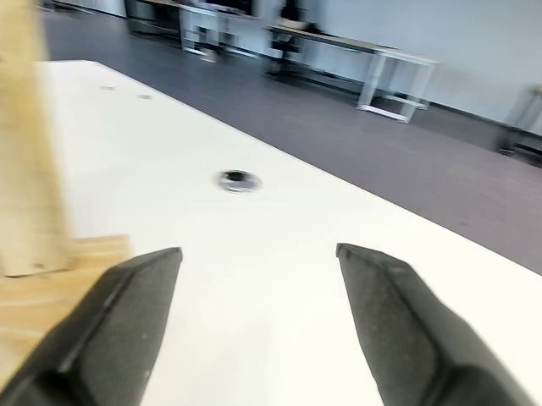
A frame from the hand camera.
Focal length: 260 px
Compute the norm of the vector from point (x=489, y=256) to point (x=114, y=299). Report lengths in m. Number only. 0.345
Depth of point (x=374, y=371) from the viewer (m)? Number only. 0.074
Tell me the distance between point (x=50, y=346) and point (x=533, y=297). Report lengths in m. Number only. 0.350
